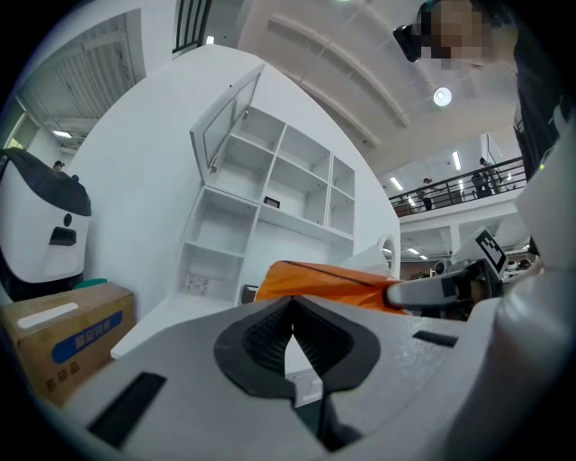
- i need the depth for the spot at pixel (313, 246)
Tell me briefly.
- The spot at pixel (313, 246) appears at a camera distance of 104.0 cm.
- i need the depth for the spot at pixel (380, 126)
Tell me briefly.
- The spot at pixel (380, 126) appears at a camera distance of 362.3 cm.
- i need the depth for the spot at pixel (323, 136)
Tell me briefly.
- The spot at pixel (323, 136) appears at a camera distance of 129.7 cm.
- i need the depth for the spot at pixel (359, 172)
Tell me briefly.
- The spot at pixel (359, 172) appears at a camera distance of 151.9 cm.
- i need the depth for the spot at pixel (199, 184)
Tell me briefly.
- The spot at pixel (199, 184) appears at a camera distance of 52.8 cm.
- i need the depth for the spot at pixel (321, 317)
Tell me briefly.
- The spot at pixel (321, 317) appears at a camera distance of 7.4 cm.
